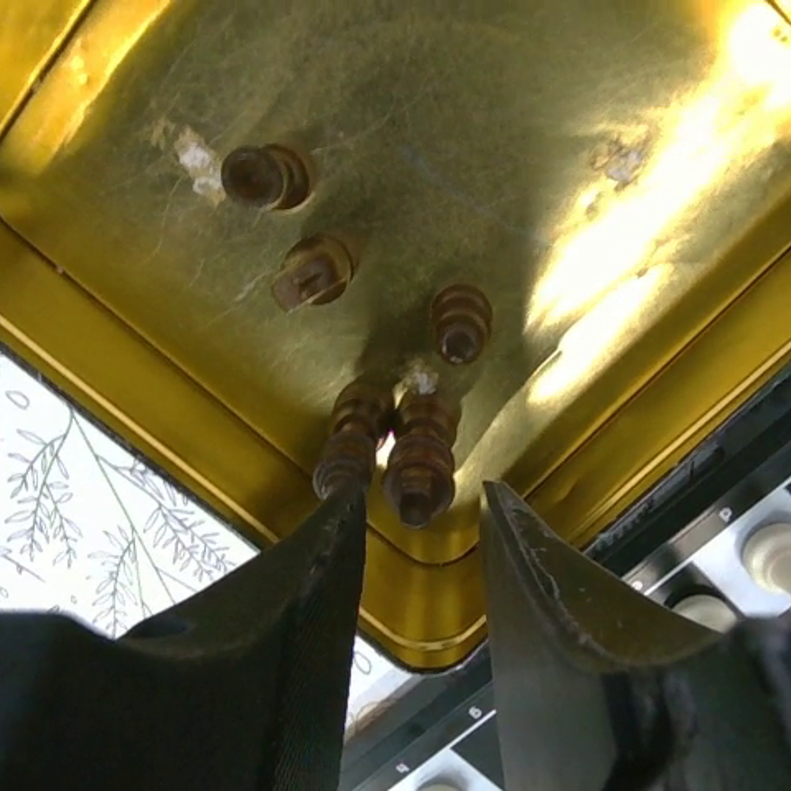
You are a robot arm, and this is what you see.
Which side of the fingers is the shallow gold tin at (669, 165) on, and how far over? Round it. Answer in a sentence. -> Measured sideways from the fingers, the position of the shallow gold tin at (669, 165) is 6 cm to the right.
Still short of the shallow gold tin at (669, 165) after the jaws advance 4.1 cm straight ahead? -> Yes
